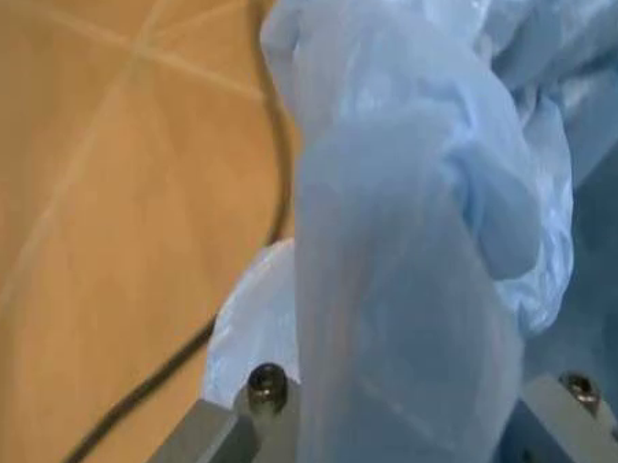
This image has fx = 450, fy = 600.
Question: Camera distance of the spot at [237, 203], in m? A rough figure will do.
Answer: 0.38 metres

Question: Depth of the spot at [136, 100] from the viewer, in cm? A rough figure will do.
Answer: 42 centimetres

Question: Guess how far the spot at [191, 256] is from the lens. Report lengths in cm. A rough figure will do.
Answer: 37 centimetres

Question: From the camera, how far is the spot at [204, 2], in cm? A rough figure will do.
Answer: 46 centimetres

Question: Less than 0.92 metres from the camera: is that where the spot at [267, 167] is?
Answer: yes

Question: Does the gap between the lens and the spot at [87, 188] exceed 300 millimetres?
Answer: yes

